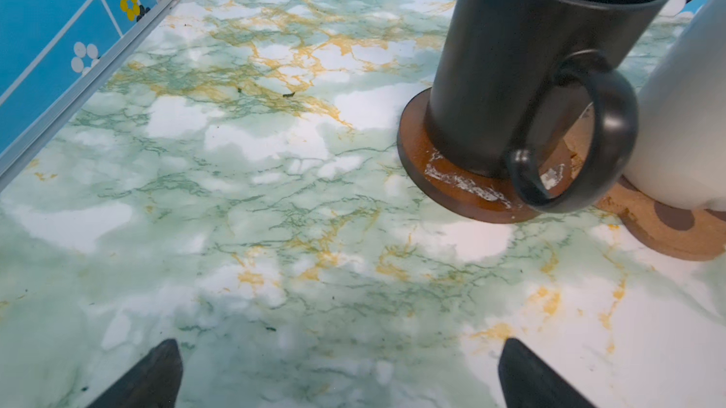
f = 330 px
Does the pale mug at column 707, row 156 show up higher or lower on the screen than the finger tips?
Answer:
The pale mug at column 707, row 156 is higher in the image.
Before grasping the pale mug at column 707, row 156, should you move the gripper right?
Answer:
Yes
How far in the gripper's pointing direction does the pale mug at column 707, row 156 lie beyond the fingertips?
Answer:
Close to 0.083m.
